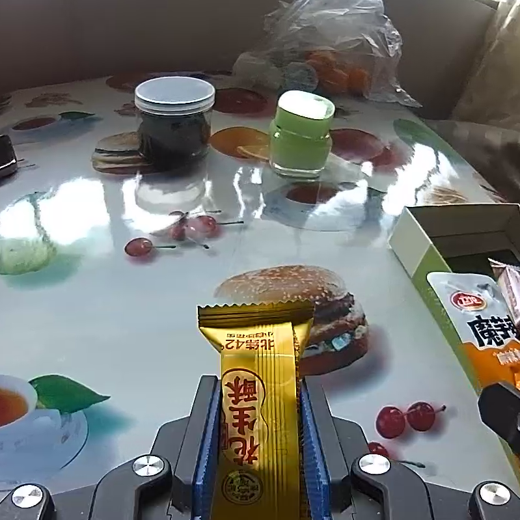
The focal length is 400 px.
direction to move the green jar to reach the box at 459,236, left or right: right
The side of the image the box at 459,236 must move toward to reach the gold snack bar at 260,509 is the left.
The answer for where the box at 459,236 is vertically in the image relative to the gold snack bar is up.
